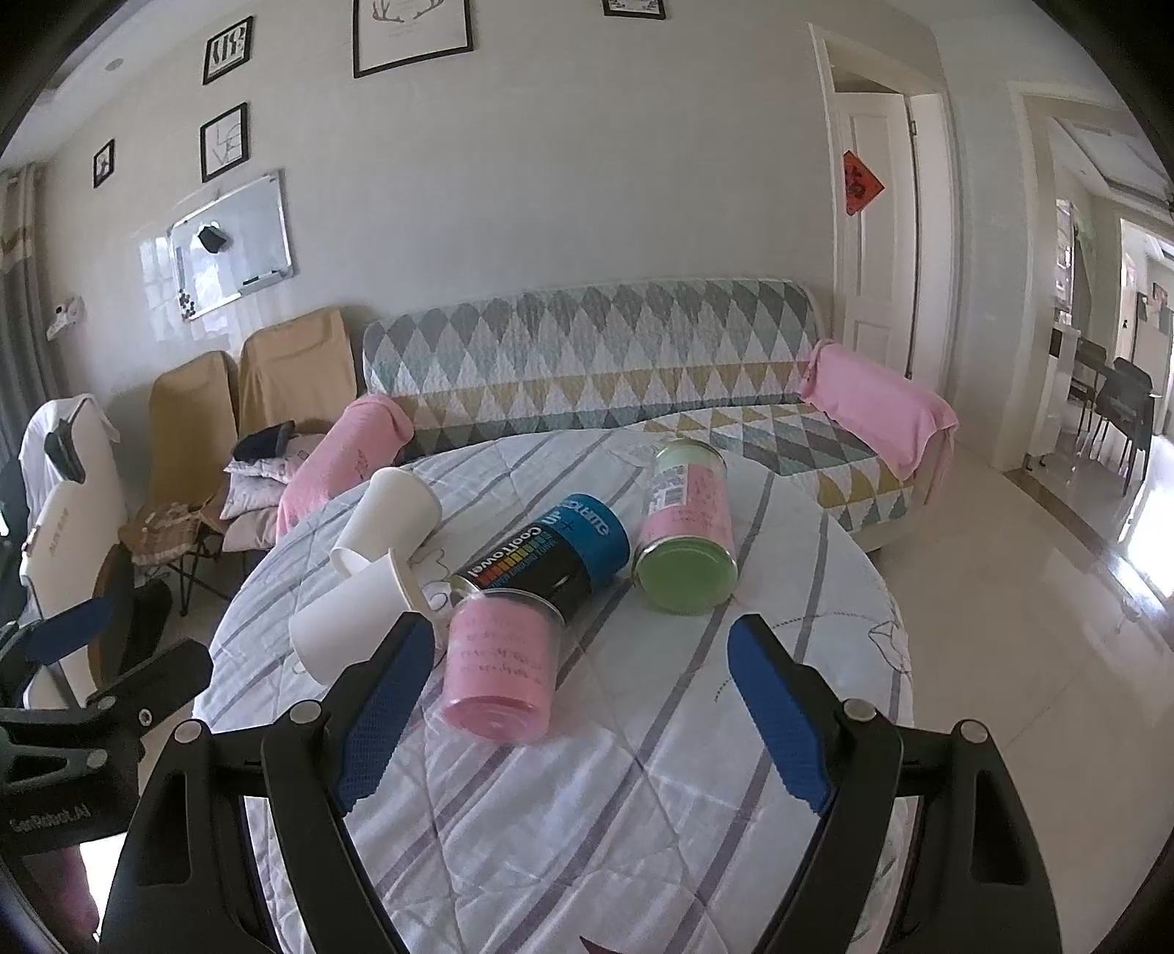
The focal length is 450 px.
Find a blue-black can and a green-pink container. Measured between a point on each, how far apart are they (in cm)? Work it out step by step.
Blue-black can: at (549, 555), depth ~ 26.9 cm
Green-pink container: at (687, 536), depth ~ 26.1 cm
Gap across the image ~ 8.2 cm
Depth gap = 26.9 - 26.1 = 0.8 cm
Distance = sqrt(gap across the image**2 + depth gap**2) = sqrt(8.2**2 + 0.8**2) = 8.2 cm
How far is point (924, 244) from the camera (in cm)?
163.4
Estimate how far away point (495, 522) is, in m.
0.400
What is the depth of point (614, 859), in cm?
15.7
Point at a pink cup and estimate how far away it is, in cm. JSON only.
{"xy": [503, 660], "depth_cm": 20.8}
